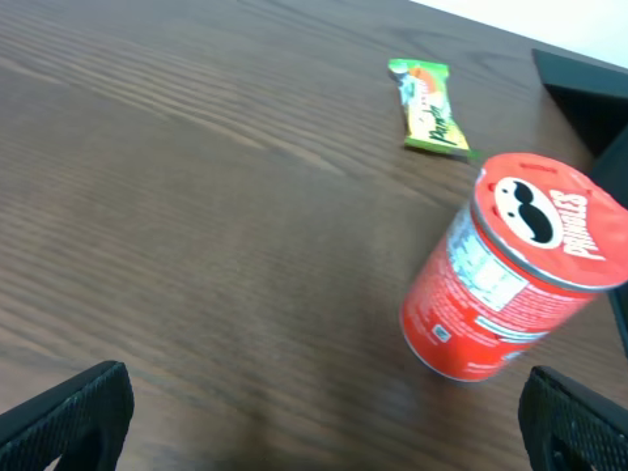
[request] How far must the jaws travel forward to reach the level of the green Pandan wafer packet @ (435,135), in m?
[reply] It's 0.259 meters.
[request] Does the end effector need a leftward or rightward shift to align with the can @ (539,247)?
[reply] For the can @ (539,247), it's right.
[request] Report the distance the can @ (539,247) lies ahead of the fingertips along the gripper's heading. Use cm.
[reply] 7.2 centimeters in the pointing direction.
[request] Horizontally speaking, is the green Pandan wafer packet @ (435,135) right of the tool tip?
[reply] yes
